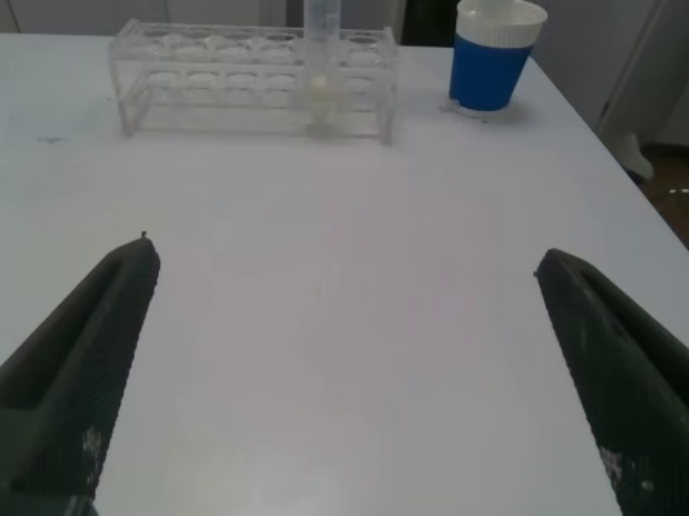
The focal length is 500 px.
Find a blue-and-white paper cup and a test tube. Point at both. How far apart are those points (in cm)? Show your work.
Blue-and-white paper cup: pixel (500, 23), depth: about 42.1 cm
Test tube: pixel (326, 60), depth: about 41.6 cm
Offset across the image: about 15.2 cm
Depth offset = 42.1 - 41.6 = 0.5 cm
Distance = sqrt(offset across the image^2 + depth offset^2) = sqrt(15.2^2 + 0.5^2) = 15.2 cm
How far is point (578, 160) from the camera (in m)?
0.430
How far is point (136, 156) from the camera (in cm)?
41.6
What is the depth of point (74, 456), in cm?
7.9
